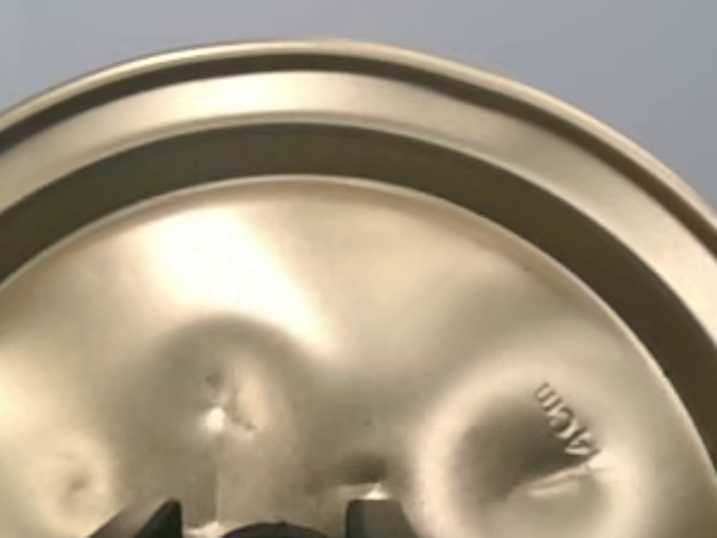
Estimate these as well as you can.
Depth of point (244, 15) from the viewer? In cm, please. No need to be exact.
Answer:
38 centimeters
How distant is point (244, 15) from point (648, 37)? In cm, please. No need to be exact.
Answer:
18 centimeters
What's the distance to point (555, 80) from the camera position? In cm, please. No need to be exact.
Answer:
40 centimeters
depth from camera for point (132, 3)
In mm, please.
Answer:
382 millimeters
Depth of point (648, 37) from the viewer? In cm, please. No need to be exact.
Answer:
41 centimeters
